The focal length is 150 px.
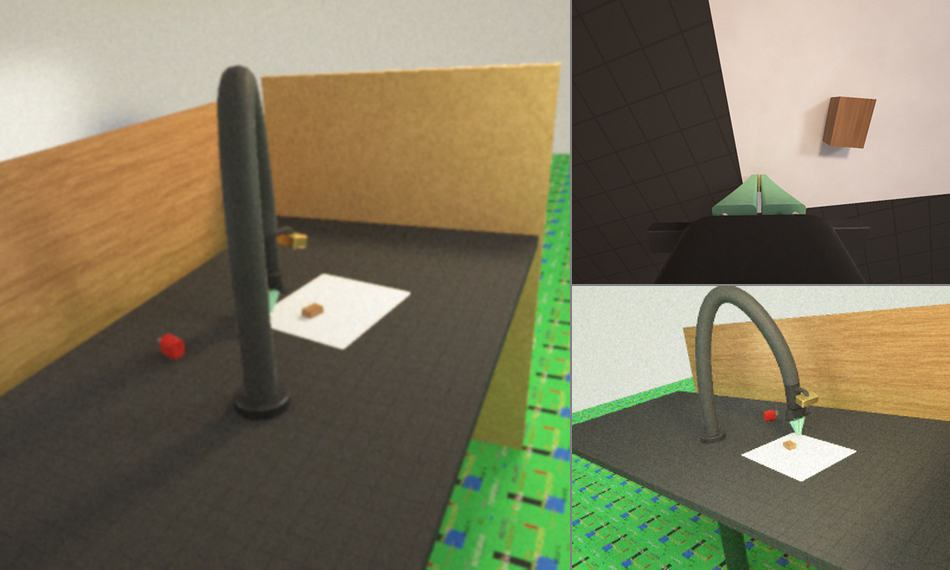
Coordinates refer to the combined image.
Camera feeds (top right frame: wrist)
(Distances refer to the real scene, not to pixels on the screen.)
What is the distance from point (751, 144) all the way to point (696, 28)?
0.327 ft

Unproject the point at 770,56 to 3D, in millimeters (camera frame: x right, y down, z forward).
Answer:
(7, -67, 114)

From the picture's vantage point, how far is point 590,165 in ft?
0.466

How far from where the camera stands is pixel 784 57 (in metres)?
0.114

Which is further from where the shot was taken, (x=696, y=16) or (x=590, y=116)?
(x=590, y=116)

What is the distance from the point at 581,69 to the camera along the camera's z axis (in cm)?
12.0

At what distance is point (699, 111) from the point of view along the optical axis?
0.127 metres

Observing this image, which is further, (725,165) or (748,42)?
(725,165)

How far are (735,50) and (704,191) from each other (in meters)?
0.131

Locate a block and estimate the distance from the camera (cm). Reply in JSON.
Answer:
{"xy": [848, 121], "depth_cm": 11.0}

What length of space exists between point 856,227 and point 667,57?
6.67 inches

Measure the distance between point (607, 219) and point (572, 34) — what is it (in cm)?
17.5

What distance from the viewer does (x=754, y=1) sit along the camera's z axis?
0.105 metres

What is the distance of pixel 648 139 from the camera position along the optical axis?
134 mm

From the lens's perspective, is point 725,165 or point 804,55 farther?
point 725,165

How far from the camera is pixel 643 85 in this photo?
0.122 m

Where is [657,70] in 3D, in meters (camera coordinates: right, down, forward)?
(-0.085, -0.059, 0.119)

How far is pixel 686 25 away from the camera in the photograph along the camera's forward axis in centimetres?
11.0
